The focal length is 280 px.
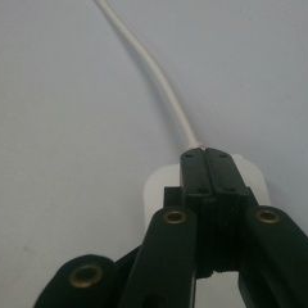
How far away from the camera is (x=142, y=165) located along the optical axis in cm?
19.3

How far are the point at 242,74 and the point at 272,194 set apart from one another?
0.099 metres

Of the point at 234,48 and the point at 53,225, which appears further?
the point at 234,48

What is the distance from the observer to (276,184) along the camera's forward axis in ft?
0.580

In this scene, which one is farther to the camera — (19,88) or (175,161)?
(19,88)

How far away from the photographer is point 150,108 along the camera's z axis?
0.698 ft

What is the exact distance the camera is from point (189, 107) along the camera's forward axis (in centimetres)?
20.9

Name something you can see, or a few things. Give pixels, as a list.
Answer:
- power strip [248,176]

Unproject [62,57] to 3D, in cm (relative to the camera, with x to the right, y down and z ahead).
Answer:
(-7.8, -8.3, 24.5)

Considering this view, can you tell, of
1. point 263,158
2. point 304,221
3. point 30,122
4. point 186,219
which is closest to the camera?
point 186,219

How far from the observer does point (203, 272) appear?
7.9 centimetres

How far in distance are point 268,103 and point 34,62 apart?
0.649 feet

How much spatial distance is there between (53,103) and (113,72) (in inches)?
2.12

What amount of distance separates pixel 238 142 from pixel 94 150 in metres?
0.102

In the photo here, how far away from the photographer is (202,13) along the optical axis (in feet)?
0.826

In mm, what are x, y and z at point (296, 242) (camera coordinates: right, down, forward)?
(31, 19, 58)

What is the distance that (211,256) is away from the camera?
77 millimetres

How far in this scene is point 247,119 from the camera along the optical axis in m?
0.199
